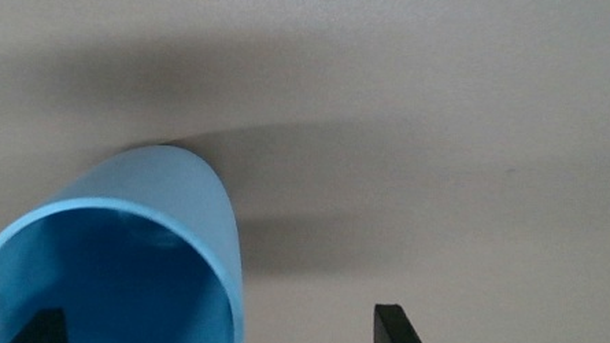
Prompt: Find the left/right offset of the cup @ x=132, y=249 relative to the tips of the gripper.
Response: The off-center distance of the cup from the gripper centerline is 4.4 centimeters to the left.

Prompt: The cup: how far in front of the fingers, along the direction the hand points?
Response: Along the tool axis, the cup sits beyond the tool tip by 7.5 centimeters.

